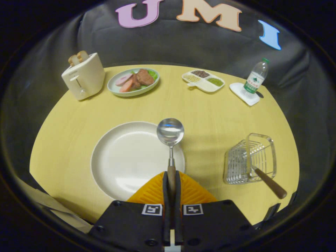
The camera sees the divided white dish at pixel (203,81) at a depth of 0.44 meters.
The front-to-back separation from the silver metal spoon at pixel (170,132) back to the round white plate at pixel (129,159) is 0.05 meters.
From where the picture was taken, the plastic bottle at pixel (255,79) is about 0.31 meters away.
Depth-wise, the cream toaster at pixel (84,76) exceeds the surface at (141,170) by 0.06 meters.
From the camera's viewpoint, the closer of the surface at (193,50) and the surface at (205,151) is the surface at (205,151).
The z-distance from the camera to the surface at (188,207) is 0.06 meters.
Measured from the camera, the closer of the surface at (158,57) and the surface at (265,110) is the surface at (265,110).
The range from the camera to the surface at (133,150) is 0.26 meters.
